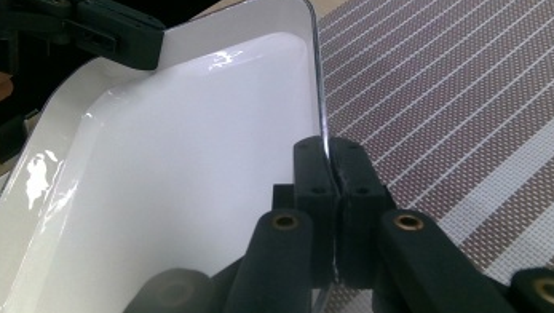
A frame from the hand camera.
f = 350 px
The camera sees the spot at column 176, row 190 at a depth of 17.2 cm.
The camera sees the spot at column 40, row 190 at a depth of 19.4 cm.
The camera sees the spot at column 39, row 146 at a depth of 19.9 cm.
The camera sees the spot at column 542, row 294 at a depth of 5.2 cm.
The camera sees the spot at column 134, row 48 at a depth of 18.0 cm.
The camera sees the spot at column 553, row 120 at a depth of 14.4 cm.
